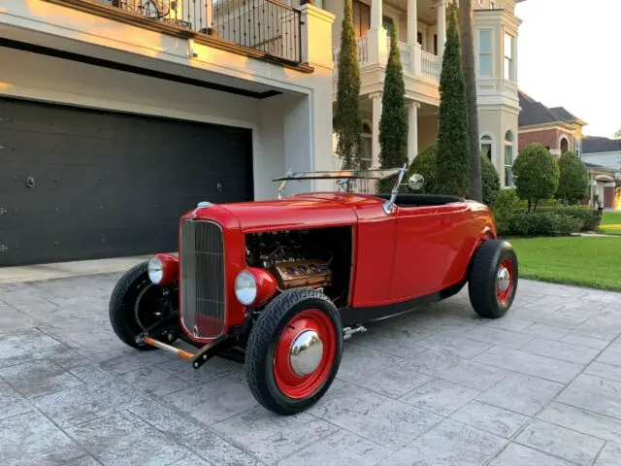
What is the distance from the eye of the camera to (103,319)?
15.0 feet

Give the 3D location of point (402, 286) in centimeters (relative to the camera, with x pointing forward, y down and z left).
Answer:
(382, 44, -74)

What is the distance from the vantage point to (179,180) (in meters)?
9.18

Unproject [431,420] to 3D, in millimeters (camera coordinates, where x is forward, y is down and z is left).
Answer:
(2584, 1028, -662)

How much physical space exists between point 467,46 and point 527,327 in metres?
7.63

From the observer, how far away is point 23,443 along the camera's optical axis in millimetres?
2340

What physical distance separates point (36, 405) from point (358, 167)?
9.52 meters

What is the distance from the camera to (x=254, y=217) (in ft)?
9.50

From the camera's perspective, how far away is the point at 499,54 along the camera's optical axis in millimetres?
18359

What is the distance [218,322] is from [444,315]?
281 centimetres

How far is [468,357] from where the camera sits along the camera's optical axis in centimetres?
361

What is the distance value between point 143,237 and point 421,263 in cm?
619

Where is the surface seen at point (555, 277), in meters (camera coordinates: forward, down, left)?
(6.71, 0.63, -3.49)

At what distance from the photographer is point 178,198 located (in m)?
9.16

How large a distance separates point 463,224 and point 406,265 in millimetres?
993

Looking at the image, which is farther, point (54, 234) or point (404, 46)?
point (404, 46)

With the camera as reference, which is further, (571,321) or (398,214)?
(571,321)

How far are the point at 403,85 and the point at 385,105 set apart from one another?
2.23 ft

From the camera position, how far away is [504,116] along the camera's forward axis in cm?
1850

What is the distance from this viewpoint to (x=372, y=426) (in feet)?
8.27

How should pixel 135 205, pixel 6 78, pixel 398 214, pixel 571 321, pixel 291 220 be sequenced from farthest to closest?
1. pixel 135 205
2. pixel 6 78
3. pixel 571 321
4. pixel 398 214
5. pixel 291 220

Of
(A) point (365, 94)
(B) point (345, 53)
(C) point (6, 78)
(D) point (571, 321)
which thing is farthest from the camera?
(A) point (365, 94)

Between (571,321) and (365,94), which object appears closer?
(571,321)
